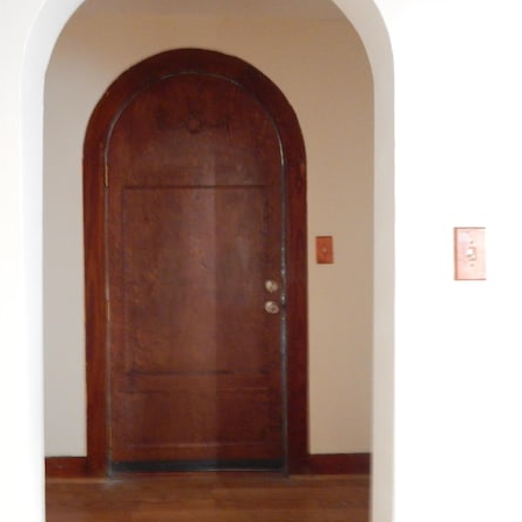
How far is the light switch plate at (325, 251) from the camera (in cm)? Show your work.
Edges: (323, 235), (325, 264)
True span ≈ 13.8 cm
Span in pixels = sqrt((325 - 323)^2 + (264 - 235)^2) = 29 px
Focal length ≈ 650 px
Distance = focal length * true span / span in pixels = 650 * 13.8 / 29 = 309.3 cm
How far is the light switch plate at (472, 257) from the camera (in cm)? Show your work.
Edges: (469, 226), (470, 280)
True span ≈ 13.0 cm
Span in pixels = sqrt((470 - 469)^2 + (280 - 226)^2) = 54 px
Distance = focal length * true span / span in pixels = 650 * 13.0 / 54 = 156.5 cm
